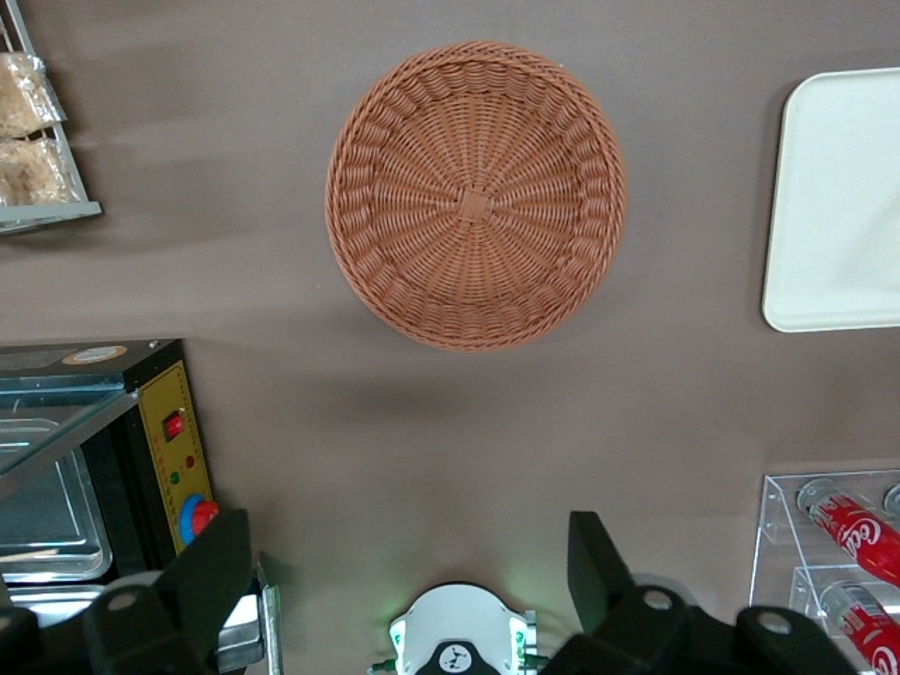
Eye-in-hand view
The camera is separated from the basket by five hundred seventy-two millimetres.
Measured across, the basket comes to two hundred eighty-nine millimetres.
